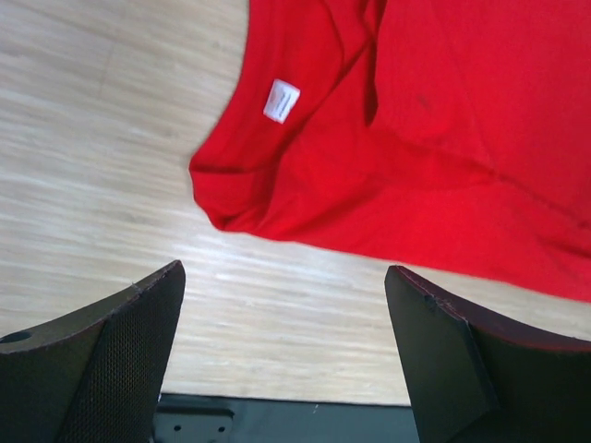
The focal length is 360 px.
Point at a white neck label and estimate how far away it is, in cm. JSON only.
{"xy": [283, 94], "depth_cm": 25.9}
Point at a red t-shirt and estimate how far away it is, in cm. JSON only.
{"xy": [431, 142], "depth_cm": 31.2}
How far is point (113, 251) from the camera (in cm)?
27.4
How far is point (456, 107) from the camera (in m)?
0.31
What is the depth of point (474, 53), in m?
0.30
